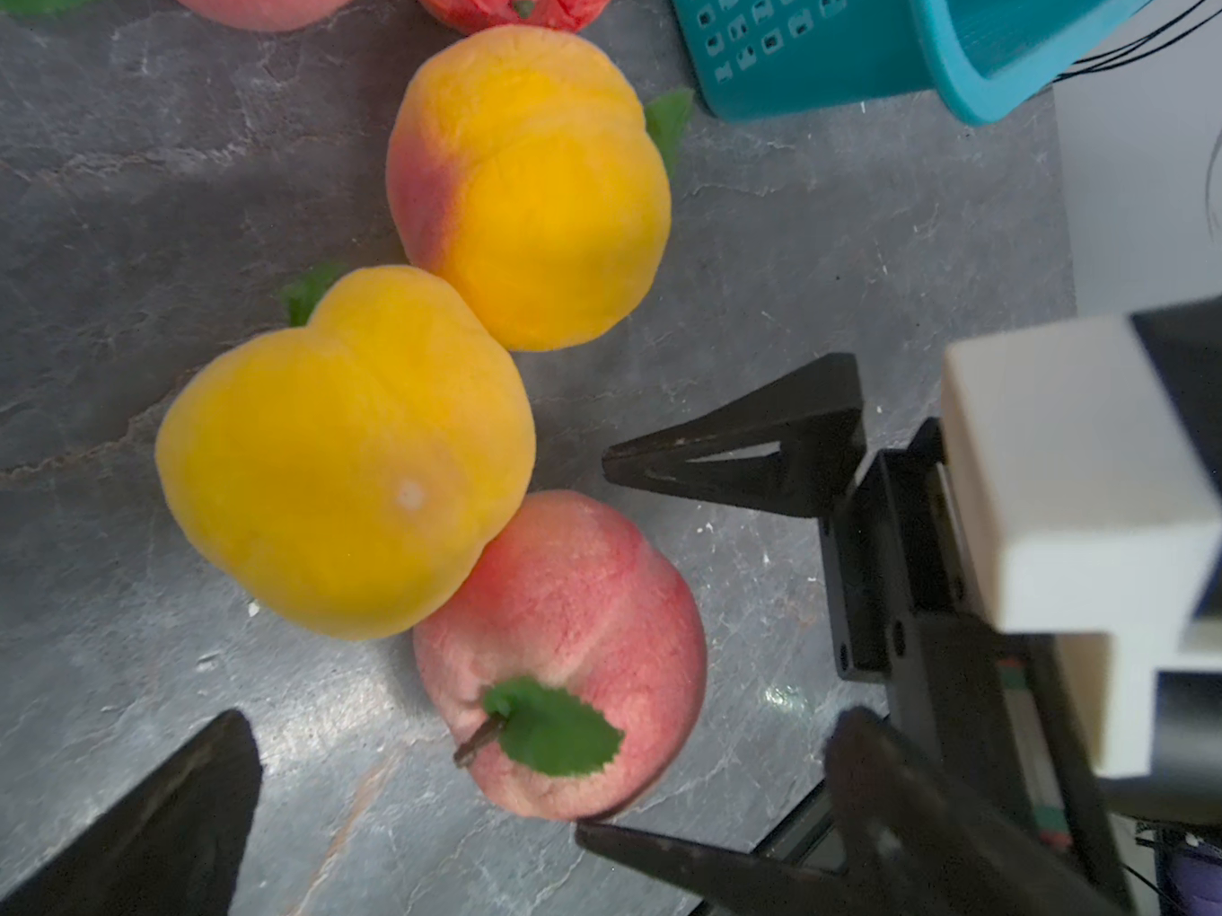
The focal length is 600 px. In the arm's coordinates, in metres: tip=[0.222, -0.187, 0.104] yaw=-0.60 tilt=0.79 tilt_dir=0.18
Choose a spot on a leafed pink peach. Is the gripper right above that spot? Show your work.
Leafed pink peach: pixel (561, 650)
Going straight down, the gripper lands at: (344, 596)
Gap right in the picture ≈ 0.028 m
Gap up in the picture ≈ -0.002 m
Picture right, in the arm's axes = (cos(yaw), sin(yaw)) = (cos(-0.60), sin(-0.60)) = (0.825, -0.565)
Picture up, in the arm's axes = (-sin(yaw), cos(yaw)) = (0.565, 0.825)
Move = gap right × picture right + gap up × picture up = 0.028 × (0.825, -0.565) + (-0.002) × (0.565, 0.825) = (0.022, -0.017) m
New position = tip + move = (0.222, -0.187) + (0.022, -0.017) = (0.244, -0.204) m
Distance to move = √(0.022² + (-0.017)²) = 0.028 m
Lined up (within 0.02 m)? 0.028 ≥ 0.02, so no
